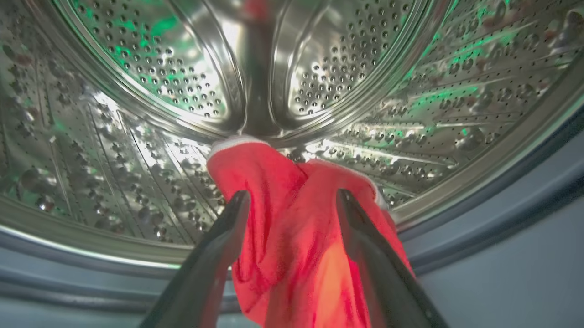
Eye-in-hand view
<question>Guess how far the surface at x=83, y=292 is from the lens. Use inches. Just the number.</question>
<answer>5.3</answer>
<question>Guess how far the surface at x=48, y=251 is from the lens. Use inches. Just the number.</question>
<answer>5.4</answer>
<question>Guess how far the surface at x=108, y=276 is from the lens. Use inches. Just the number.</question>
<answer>5.8</answer>
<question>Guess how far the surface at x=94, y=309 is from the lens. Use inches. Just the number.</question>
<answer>5.2</answer>
